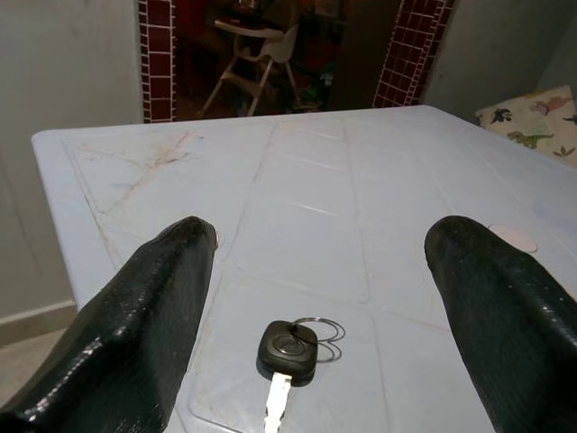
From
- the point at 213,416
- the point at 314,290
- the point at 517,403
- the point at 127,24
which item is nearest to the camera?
the point at 517,403

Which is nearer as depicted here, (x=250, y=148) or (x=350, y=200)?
(x=350, y=200)

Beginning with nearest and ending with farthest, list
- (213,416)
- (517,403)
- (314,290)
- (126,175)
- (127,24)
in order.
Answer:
1. (517,403)
2. (213,416)
3. (314,290)
4. (126,175)
5. (127,24)

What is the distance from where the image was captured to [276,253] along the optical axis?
30.1cm

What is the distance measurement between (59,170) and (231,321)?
10.01 inches

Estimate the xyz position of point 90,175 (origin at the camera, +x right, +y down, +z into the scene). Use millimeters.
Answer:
(-196, -34, 359)

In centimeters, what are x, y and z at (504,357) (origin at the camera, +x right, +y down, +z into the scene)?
(4.0, 2.8, 6.9)

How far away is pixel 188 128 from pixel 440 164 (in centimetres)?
37.4

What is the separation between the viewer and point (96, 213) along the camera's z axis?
1.017 ft

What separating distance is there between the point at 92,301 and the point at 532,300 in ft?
0.252

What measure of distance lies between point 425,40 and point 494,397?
139.1 centimetres

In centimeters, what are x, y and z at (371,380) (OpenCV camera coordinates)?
(4.8, 10.0, 21.5)

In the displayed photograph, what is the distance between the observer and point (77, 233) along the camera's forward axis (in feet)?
0.933

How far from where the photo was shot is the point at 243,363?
0.211 meters

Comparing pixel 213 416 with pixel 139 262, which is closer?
pixel 139 262

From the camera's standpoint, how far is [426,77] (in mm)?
1324

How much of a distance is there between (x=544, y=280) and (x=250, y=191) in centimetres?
32.9

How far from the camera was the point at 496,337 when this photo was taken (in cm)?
7.1

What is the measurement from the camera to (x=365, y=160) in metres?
0.514

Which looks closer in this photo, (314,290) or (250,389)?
(250,389)

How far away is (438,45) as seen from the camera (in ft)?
4.175

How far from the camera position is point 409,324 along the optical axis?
0.849 feet

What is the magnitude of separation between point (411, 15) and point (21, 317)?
4.904 ft
